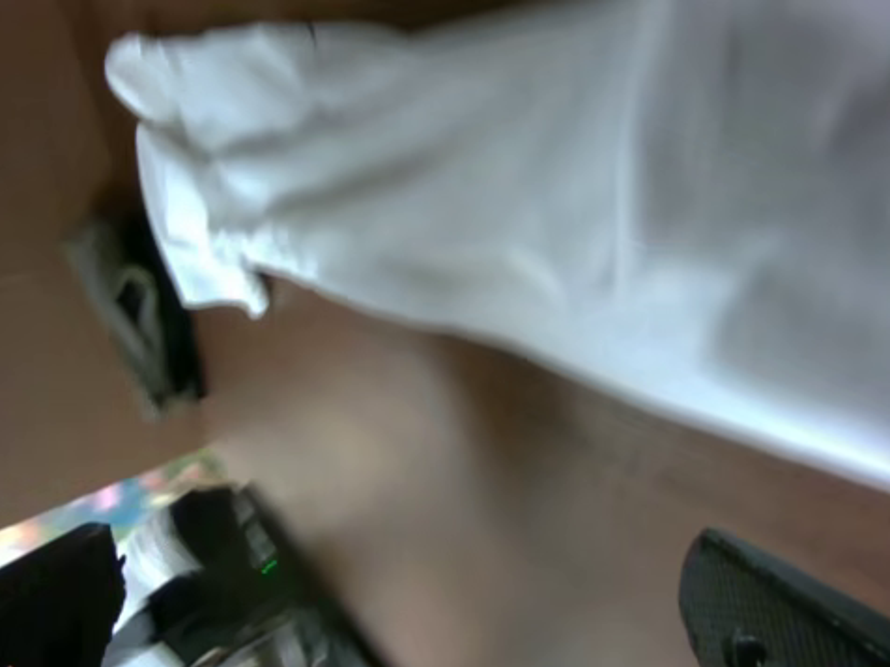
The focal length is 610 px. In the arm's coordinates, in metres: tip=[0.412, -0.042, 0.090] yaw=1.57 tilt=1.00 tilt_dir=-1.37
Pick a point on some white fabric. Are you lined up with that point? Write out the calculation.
White fabric: pixel (662, 189)
Where the gripper would land, going straight down: (774, 348)
Error right in the picture ≈ -0.039 m
Error up in the picture ≈ 0.026 m
Picture right, in the arm's axes = (cos(yaw), sin(yaw)) = (cos(1.57), sin(1.57)) = (0.001, 1.000)
Picture up, in the arm's axes = (-sin(yaw), cos(yaw)) = (-1.000, 0.001)
Move = error right * picture right + error up * picture up = -0.039 * (0.001, 1.000) + 0.026 * (-1.000, 0.001) = (-0.026, -0.039) m
Goal = tip + move = (0.412, -0.042) + (-0.026, -0.039) = (0.386, -0.081) m
Distance to move = sqrt((-0.026)^2 + (-0.039)^2) = 0.047 m
Lined up (within 0.02 m)? 0.047 >= 0.02, so no
